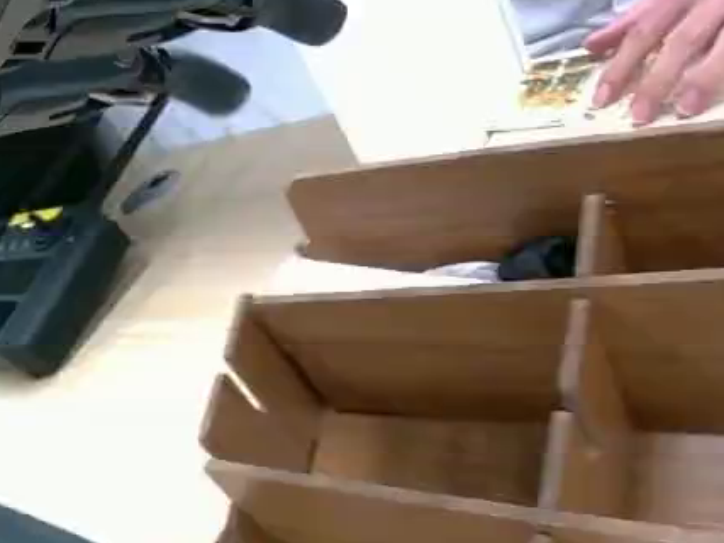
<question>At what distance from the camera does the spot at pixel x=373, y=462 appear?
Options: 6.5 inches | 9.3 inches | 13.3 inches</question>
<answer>9.3 inches</answer>
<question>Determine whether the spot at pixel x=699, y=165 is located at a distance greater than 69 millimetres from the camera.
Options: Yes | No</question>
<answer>Yes</answer>
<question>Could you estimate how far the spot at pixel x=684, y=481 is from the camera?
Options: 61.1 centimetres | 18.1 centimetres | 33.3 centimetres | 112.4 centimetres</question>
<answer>18.1 centimetres</answer>
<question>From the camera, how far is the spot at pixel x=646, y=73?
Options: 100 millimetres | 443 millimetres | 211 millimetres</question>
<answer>443 millimetres</answer>
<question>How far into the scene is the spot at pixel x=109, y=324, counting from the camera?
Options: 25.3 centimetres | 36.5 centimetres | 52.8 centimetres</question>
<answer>52.8 centimetres</answer>
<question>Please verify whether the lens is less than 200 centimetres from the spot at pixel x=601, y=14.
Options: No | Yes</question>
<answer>Yes</answer>
